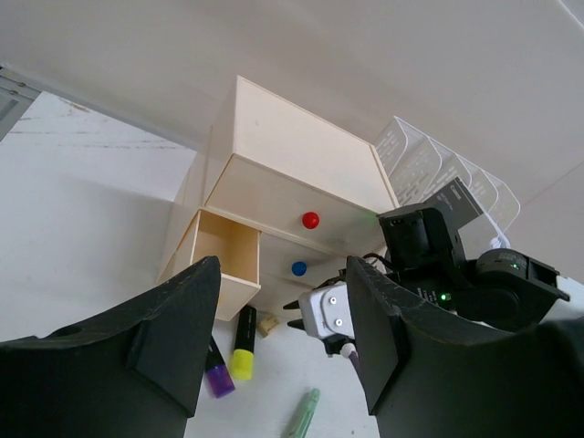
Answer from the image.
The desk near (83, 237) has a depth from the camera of 0.457 m.
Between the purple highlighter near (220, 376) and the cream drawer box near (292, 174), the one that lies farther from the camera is the purple highlighter.
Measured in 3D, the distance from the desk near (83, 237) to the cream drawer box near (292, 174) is 0.295 m.
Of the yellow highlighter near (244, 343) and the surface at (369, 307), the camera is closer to the surface at (369, 307).
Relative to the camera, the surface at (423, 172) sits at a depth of 0.627 m.
